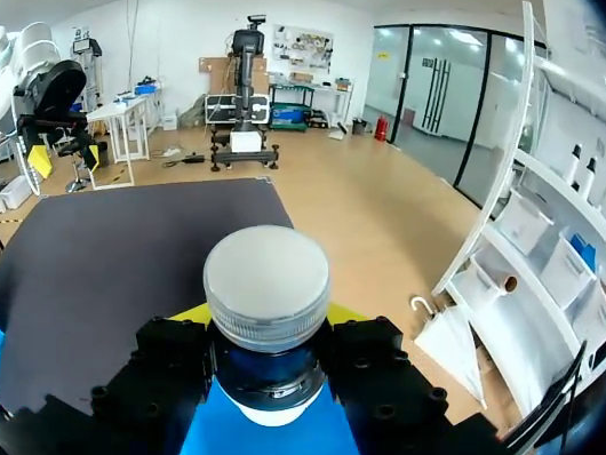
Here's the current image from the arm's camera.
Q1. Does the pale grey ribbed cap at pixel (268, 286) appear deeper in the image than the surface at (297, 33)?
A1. No

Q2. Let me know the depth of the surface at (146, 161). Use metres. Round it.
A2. 2.26

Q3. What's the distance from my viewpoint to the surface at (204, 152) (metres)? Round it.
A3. 2.57

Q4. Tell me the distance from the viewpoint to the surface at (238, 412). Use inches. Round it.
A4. 7

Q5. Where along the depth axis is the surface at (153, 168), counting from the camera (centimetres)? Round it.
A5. 215

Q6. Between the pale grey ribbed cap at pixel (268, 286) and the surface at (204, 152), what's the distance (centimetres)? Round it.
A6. 290

